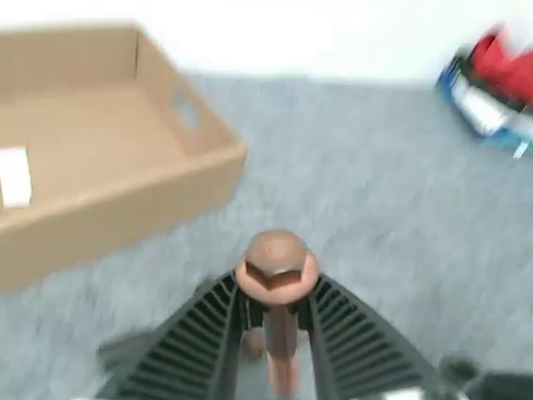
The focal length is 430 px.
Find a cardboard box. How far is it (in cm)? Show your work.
Position in the image: (130, 154)
Endpoints: (27, 157), (245, 157)
Size in pixels = 245 − 27 = 218 px
Real size ≈ 18.1 cm
Distance = focal length × real size / size in pixels = 430 × 18.1 / 218 = 35.7 cm
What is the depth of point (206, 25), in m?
0.48
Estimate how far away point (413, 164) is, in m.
0.54
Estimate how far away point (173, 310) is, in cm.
31.2
